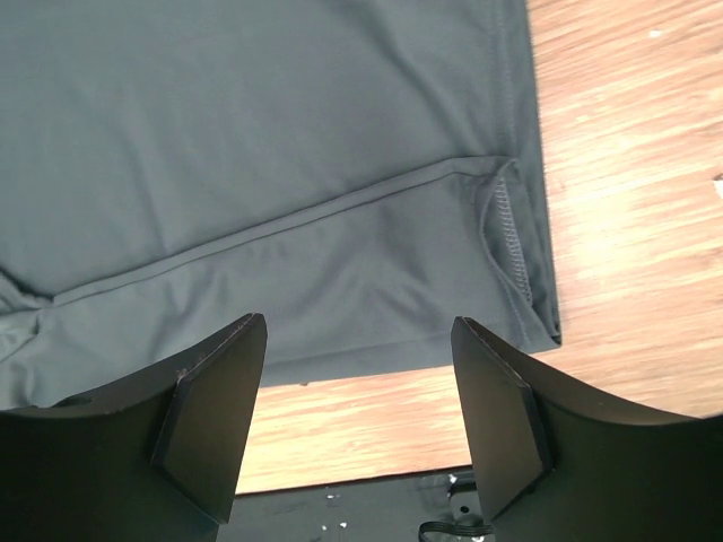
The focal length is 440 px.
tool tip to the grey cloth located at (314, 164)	6.3 inches
